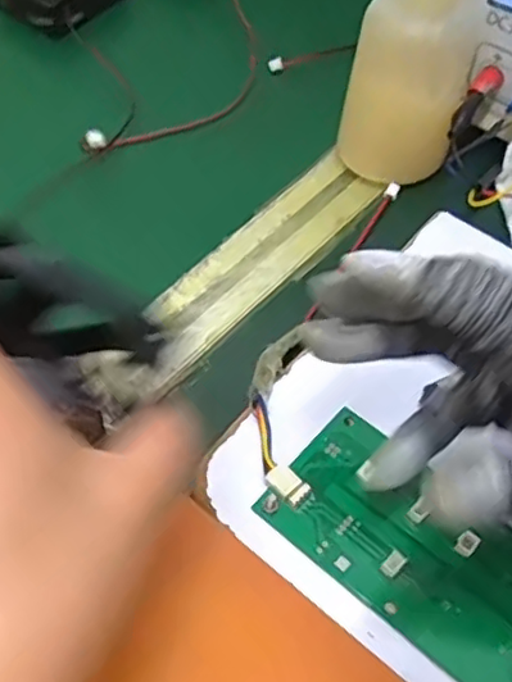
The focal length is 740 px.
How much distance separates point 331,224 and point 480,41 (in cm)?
12.8

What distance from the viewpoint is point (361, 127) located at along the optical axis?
1.380 feet

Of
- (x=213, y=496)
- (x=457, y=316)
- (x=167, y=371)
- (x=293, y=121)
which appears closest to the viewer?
(x=457, y=316)

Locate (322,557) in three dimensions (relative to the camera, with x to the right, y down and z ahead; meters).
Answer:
(0.027, 0.088, 0.300)

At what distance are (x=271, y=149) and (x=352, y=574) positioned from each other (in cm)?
34.3

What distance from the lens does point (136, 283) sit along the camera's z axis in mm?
591

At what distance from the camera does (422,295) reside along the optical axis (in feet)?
0.779

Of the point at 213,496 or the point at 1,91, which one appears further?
the point at 1,91

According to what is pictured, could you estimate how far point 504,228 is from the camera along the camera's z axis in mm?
414

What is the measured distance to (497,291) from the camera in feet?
0.775

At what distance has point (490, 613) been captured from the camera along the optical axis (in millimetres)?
288

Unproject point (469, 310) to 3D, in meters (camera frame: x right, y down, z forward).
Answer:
(0.066, -0.009, 0.236)

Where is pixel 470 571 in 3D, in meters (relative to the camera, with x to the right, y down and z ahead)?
(0.085, 0.092, 0.296)

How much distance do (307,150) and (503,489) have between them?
1.213 feet

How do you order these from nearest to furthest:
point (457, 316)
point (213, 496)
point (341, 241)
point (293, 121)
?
point (457, 316), point (213, 496), point (341, 241), point (293, 121)

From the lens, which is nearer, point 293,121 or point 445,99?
point 445,99

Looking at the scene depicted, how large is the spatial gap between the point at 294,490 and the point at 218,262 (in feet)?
0.495

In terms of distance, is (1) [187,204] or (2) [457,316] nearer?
(2) [457,316]

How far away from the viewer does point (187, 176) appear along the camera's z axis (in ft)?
1.849

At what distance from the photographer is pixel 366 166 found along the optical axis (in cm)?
44.1

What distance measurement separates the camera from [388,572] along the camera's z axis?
292mm

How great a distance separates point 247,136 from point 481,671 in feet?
1.287

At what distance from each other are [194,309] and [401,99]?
0.496 feet
